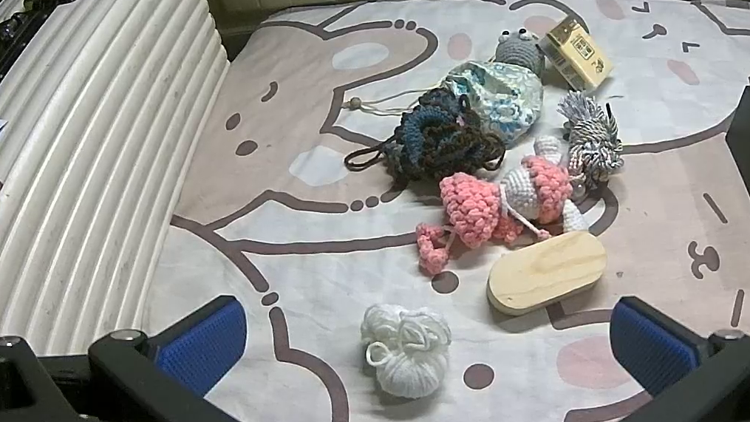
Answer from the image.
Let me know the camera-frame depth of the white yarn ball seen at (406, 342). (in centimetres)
34.5

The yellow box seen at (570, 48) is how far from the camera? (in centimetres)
53.2

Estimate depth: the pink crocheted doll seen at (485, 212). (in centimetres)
41.6

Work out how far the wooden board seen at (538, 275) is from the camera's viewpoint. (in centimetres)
38.9

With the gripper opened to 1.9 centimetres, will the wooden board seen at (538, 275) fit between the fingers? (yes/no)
no

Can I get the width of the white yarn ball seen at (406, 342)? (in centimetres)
5.5

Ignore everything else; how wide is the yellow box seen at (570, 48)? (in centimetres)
7.3

